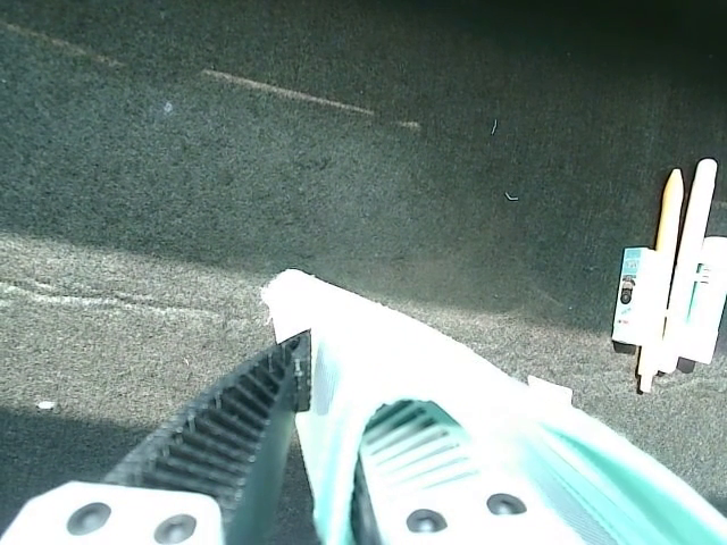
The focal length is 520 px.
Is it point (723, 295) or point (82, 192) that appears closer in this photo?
point (82, 192)

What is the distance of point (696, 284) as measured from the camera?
0.264m

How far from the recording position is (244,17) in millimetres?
209

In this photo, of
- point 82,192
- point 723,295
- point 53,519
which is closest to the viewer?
point 53,519

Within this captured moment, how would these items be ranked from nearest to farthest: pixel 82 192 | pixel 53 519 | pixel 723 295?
pixel 53 519 < pixel 82 192 < pixel 723 295

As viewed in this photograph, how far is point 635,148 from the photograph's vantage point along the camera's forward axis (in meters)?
0.243

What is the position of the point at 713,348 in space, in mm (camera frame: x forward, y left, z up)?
(272, -191, -43)

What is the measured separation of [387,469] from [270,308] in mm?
151

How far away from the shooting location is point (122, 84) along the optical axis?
20.7 cm

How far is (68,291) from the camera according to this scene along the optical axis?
0.219 metres

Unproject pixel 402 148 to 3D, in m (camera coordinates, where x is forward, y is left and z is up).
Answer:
(0.228, -0.023, 0.052)

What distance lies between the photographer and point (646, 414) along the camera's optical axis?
27.4 centimetres

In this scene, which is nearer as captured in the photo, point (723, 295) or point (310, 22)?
point (310, 22)

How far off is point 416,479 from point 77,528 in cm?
5.0

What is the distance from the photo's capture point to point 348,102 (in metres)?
0.221

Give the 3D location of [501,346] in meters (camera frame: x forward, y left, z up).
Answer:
(0.254, -0.074, -0.040)

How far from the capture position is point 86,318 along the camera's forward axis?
8.74 inches

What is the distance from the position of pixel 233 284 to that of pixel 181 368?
0.045m

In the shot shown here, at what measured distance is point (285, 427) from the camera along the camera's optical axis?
0.115 meters

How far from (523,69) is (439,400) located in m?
0.176

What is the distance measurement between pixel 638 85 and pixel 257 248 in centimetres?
18.9

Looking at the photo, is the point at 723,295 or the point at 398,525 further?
the point at 723,295

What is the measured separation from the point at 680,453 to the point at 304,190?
24.9 centimetres
